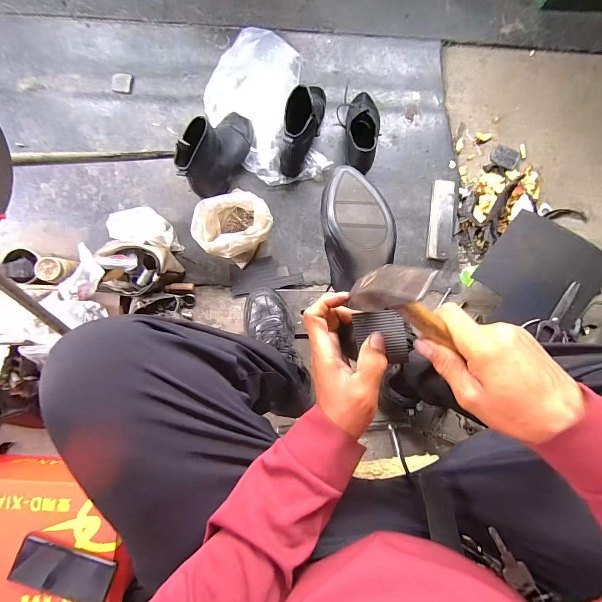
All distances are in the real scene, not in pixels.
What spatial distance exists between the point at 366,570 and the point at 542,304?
0.626 meters

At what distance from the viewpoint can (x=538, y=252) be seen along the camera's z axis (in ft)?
2.167

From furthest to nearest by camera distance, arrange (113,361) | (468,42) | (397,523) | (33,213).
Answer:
1. (468,42)
2. (33,213)
3. (397,523)
4. (113,361)

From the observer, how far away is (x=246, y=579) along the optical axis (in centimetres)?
26.7

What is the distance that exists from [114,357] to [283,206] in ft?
1.755

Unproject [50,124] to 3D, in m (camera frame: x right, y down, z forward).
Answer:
(-0.548, -0.386, 0.695)

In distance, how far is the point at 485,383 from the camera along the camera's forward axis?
25.2 centimetres

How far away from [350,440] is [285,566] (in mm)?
114

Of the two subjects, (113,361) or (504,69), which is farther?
(504,69)

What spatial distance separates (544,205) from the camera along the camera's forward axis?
0.760m

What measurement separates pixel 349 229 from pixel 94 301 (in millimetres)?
522

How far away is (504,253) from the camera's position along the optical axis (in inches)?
27.20

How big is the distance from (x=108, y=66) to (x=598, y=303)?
4.065 feet

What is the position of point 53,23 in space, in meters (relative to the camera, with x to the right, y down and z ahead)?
(-0.537, -0.604, 0.688)

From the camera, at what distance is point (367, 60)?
736 millimetres

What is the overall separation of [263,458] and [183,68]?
822 millimetres

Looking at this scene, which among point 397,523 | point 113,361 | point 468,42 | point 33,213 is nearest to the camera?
point 113,361

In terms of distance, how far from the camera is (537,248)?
0.660m

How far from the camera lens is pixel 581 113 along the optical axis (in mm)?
771

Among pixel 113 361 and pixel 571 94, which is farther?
pixel 571 94

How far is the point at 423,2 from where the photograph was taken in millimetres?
728

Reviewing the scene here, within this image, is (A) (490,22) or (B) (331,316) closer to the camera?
(B) (331,316)

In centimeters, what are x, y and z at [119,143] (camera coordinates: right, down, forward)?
(-39.9, -34.8, 70.2)
